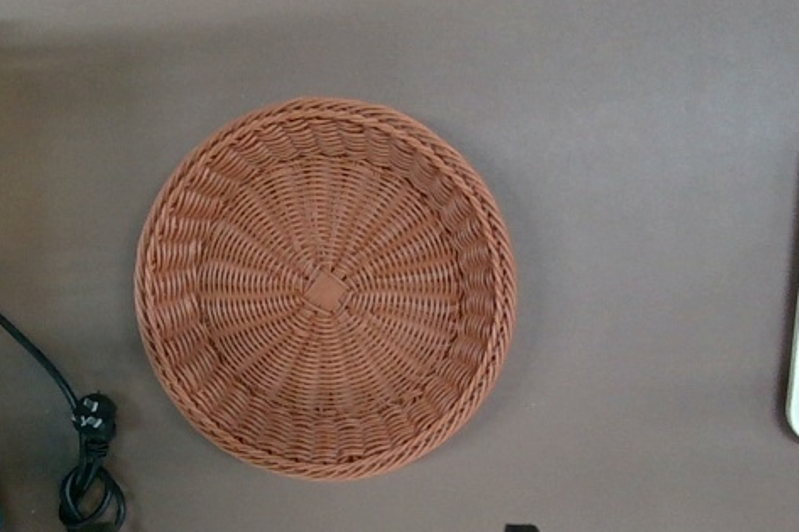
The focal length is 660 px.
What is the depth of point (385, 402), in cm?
54.7
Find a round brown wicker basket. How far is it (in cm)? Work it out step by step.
Location: (328, 289)
Edges: (325, 98), (325, 478)
Apparent size = 478 - 98 = 380 px
Real size ≈ 29.0 cm
Distance from the camera = focal length * real size / apparent size = 660 * 29.0 / 380 = 50.4 cm
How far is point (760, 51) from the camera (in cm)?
50.0
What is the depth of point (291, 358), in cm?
55.1
